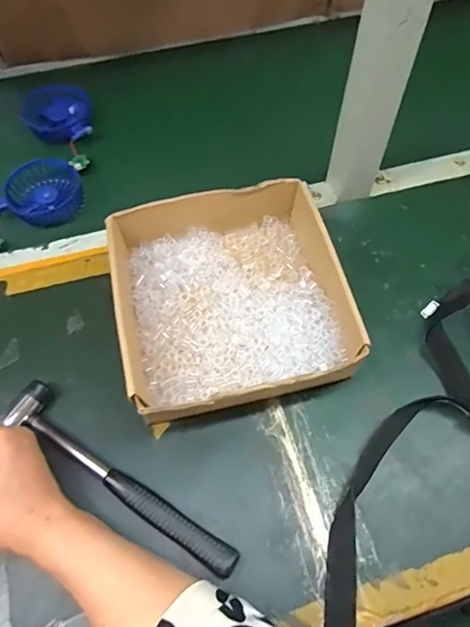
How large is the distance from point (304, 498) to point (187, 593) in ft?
0.43

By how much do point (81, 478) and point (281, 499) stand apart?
6.70 inches

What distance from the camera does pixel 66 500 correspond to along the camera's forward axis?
0.38 metres

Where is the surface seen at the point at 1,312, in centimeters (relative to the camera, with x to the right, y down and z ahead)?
(-23.9, -0.1, 50.8)

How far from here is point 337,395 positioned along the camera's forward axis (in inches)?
18.57

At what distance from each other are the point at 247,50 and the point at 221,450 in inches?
25.00

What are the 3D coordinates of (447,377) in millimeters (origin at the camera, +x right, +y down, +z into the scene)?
(197, 59, 465)

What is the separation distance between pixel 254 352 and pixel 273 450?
90mm

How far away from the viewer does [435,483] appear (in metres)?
0.43

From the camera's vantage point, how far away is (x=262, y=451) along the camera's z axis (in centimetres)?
44.8

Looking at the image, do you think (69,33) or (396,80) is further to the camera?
(69,33)

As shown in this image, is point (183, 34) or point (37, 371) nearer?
point (37, 371)

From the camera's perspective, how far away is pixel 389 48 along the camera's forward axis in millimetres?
428

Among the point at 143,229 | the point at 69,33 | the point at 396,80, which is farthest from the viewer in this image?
the point at 69,33

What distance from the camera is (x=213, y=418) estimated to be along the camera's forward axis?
46.3 centimetres

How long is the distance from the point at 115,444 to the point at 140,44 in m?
0.56

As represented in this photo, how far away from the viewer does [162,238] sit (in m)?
0.53

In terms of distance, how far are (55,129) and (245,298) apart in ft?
1.16

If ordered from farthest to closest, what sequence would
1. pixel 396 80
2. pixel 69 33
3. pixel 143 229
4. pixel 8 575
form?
pixel 69 33 → pixel 143 229 → pixel 396 80 → pixel 8 575

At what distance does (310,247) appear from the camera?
52.4 centimetres

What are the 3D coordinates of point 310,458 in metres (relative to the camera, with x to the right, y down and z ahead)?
(0.067, 0.129, 0.445)

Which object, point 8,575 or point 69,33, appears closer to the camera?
point 8,575

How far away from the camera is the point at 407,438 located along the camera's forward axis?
455 mm
